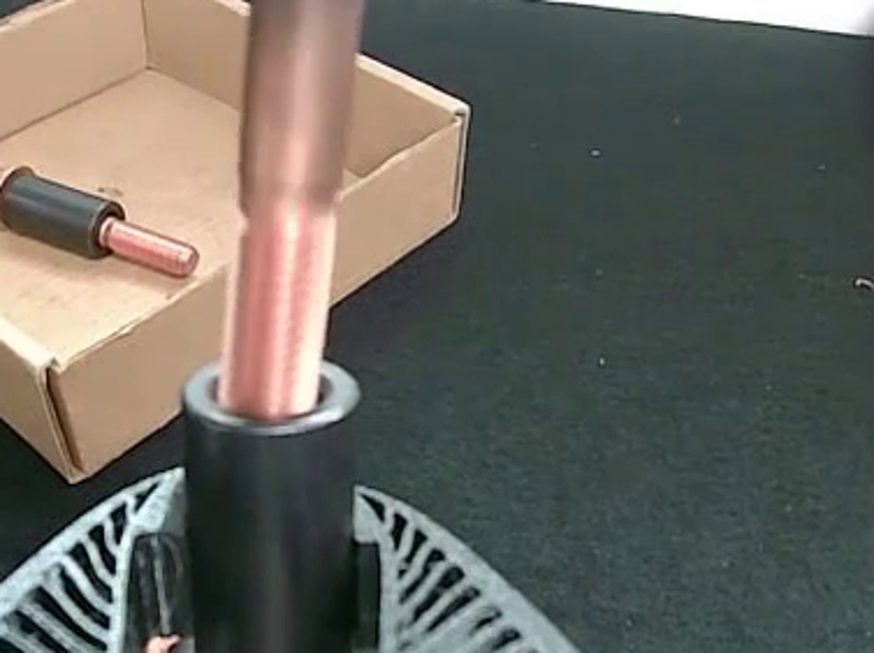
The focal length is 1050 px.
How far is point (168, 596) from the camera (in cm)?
11.2
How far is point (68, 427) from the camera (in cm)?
26.5
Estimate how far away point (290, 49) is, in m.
0.100
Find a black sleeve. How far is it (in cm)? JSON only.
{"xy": [272, 533], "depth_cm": 11.1}
